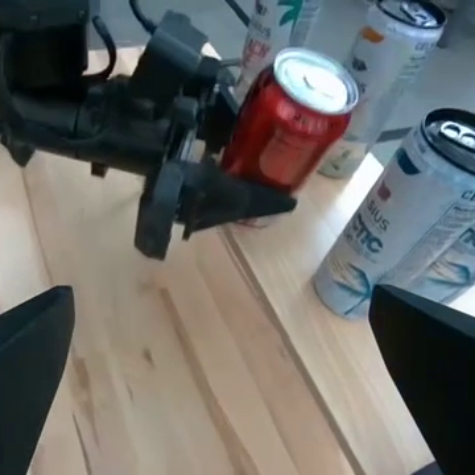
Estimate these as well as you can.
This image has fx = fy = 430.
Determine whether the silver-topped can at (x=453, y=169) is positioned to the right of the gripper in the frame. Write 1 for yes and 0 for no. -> 1
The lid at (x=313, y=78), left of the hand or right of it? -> Right.
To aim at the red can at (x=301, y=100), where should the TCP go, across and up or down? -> Right by 5.4 cm, up by 4.1 cm.
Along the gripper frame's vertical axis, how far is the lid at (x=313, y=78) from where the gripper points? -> Up by 5.3 cm.
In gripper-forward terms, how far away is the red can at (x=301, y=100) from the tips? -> 16.8 cm.
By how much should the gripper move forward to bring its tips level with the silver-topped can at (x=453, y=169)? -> 11.4 cm.
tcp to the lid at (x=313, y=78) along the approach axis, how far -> 19.4 cm.
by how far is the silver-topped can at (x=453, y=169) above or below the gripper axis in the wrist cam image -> Up by 1.2 cm.
